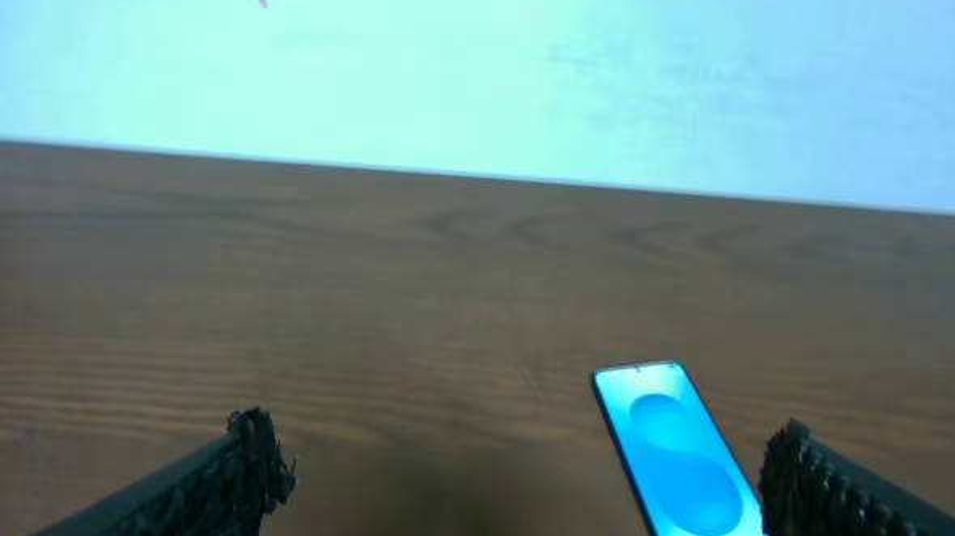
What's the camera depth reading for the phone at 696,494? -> 32.1 cm.
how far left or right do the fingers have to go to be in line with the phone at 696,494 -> Right 10.7 cm.
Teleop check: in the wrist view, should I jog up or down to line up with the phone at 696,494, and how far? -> Down 19.1 cm.
